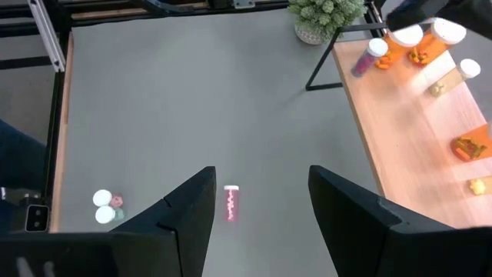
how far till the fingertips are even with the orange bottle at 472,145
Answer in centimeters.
21.5 centimeters.

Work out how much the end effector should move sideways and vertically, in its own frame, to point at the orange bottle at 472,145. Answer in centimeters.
29.8 centimeters right / 7.1 centimeters down.

